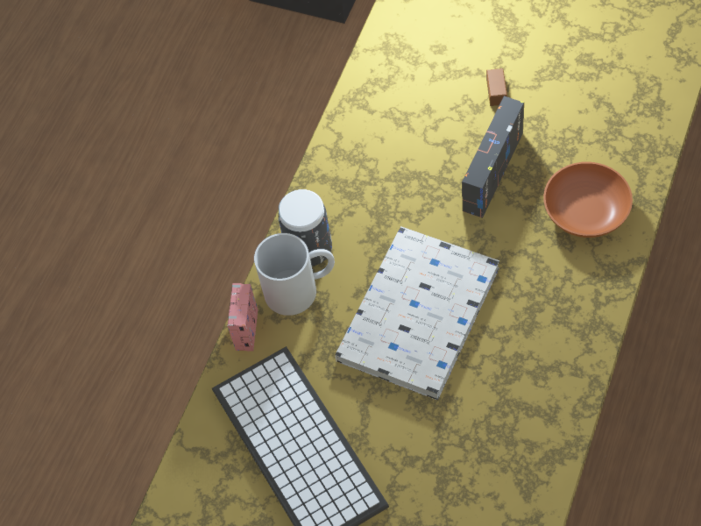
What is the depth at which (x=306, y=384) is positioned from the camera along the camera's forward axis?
2091mm

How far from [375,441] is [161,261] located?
121.4cm

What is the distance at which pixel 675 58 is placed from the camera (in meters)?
2.357

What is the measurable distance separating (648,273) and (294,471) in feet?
4.168

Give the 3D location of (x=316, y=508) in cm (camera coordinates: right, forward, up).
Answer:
(-4.8, 198.7, -35.0)

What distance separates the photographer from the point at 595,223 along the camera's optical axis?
220.2 cm

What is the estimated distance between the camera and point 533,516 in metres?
1.973

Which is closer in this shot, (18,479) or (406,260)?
(406,260)

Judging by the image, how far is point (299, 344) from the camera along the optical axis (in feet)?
7.028

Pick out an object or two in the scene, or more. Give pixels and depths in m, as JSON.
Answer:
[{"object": "mug", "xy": [286, 263], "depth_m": 2.188}, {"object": "book", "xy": [418, 312], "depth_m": 2.126}]

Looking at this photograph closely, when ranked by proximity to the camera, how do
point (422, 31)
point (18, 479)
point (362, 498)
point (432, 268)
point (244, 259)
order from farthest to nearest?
point (244, 259), point (18, 479), point (422, 31), point (432, 268), point (362, 498)

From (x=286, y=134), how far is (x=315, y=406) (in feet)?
4.362

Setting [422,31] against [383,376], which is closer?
[383,376]

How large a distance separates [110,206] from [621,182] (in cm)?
141.9

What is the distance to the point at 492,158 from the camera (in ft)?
7.157

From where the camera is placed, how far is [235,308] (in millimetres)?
2087

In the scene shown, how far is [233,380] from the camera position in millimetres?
2105

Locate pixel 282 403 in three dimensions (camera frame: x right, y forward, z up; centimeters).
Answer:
(-10.1, 207.6, -20.9)
